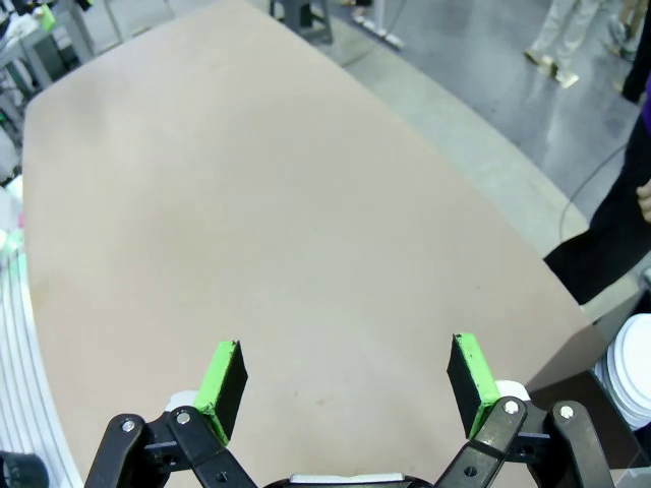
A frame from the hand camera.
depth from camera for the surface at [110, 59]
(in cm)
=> ~67.7 cm.
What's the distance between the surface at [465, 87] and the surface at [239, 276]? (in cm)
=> ~196.2 cm.
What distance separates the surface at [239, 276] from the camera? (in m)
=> ~0.406 m.
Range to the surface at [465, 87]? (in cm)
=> ~186.6 cm.
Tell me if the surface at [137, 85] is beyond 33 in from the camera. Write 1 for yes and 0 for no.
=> 0
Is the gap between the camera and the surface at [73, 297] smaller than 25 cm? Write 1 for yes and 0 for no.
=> 0
